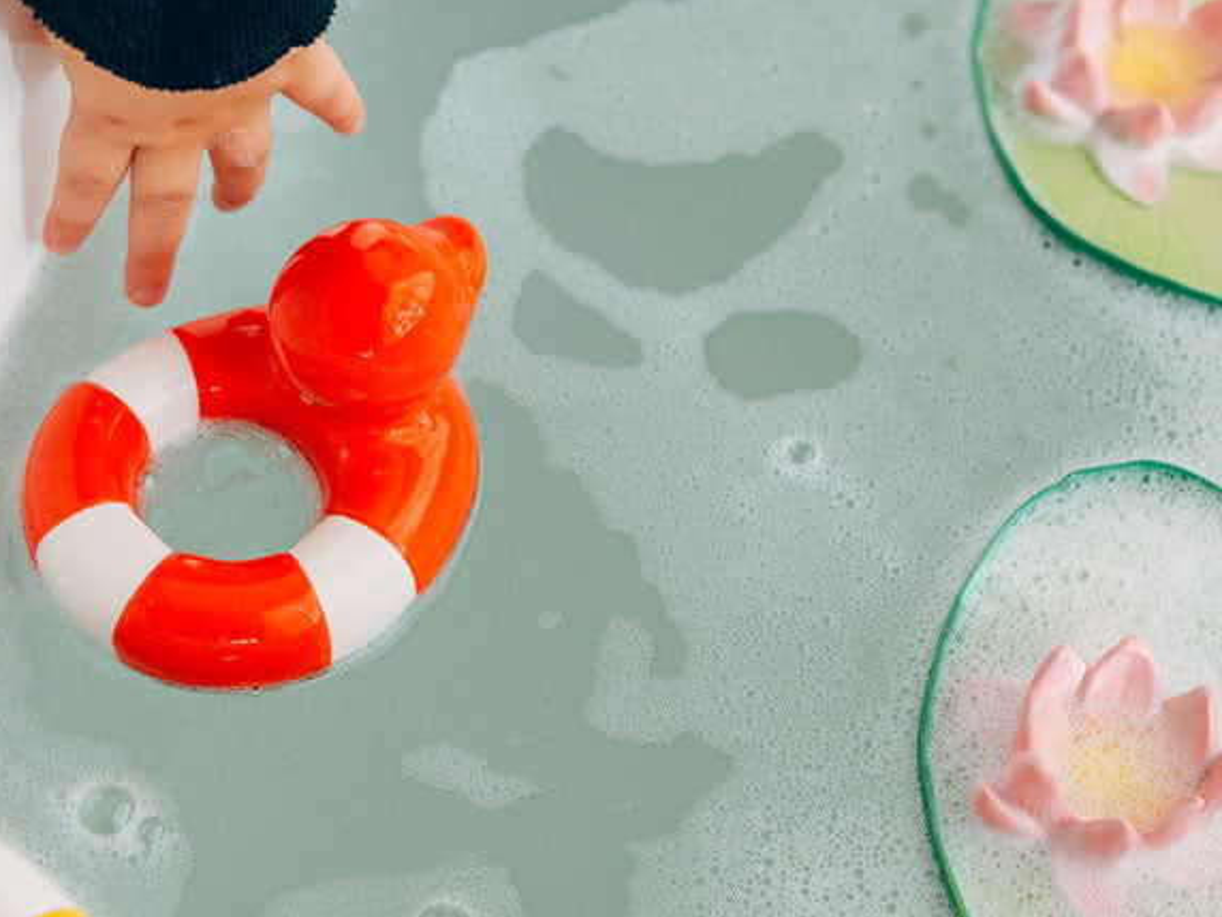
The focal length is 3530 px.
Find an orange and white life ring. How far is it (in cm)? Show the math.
Position in the image: (321, 405)
Edge pixels: (90, 631), (486, 261)
Span in the image = sqrt((486 - 90)^2 + (631 - 261)^2) = 542 px
Physical span ≈ 10.4 cm
Distance = focal length * physical span / span in the image = 3530 * 10.4 / 542 = 67.7 cm
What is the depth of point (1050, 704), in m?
0.681
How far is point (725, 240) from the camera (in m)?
0.761
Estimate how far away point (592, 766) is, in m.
0.695
